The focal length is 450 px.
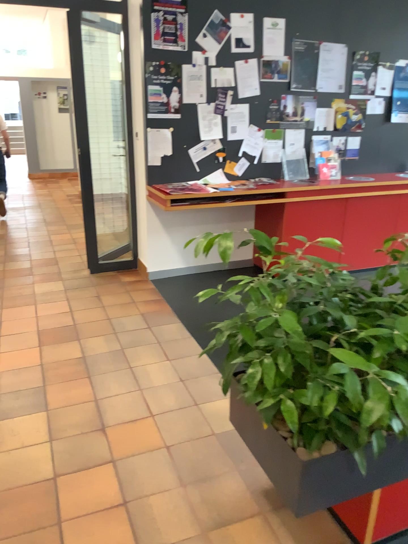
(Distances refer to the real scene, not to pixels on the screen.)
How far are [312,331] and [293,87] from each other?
10.8 feet

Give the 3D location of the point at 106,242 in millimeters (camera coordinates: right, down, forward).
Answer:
(-1031, -253, 4816)

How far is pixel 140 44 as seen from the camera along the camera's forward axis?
3.57 meters

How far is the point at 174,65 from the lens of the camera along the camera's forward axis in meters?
3.72

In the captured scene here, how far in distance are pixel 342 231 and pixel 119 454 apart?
120 inches

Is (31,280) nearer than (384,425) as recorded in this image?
No

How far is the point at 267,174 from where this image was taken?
4.30 m

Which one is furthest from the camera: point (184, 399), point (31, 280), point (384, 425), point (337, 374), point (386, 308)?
point (31, 280)

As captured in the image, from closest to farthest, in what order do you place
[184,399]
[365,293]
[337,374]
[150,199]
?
[337,374]
[365,293]
[184,399]
[150,199]

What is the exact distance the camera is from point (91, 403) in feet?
7.99

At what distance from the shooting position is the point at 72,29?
3.71 m

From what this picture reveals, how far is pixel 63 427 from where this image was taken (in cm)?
225

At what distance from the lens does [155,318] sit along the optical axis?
11.4 ft

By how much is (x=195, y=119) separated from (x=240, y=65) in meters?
0.60

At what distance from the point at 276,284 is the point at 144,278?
2759 millimetres

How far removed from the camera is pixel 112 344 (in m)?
3.07

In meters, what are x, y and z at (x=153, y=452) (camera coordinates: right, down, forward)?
(-0.23, 0.86, 2.09)

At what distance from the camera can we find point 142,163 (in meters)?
3.88

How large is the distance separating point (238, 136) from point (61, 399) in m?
2.74

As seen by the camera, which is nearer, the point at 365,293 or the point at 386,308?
the point at 386,308

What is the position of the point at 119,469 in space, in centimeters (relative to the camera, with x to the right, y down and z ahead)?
(-37, 89, 198)

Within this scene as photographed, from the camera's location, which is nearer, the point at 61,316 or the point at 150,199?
the point at 61,316

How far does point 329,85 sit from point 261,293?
345cm
